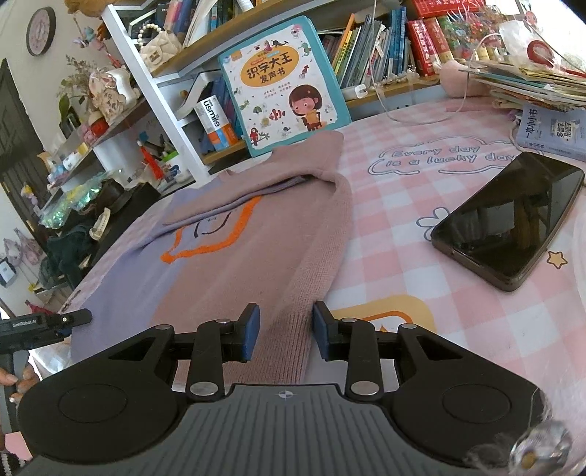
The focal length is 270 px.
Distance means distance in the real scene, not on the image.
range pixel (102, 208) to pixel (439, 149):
0.870 meters
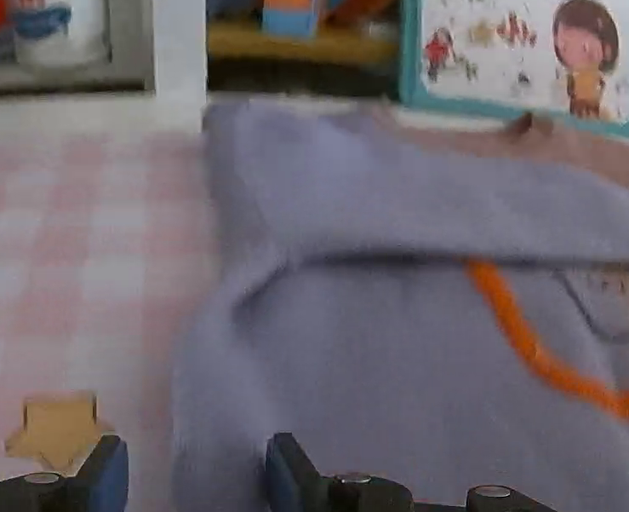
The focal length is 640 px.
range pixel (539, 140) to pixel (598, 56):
0.155 meters
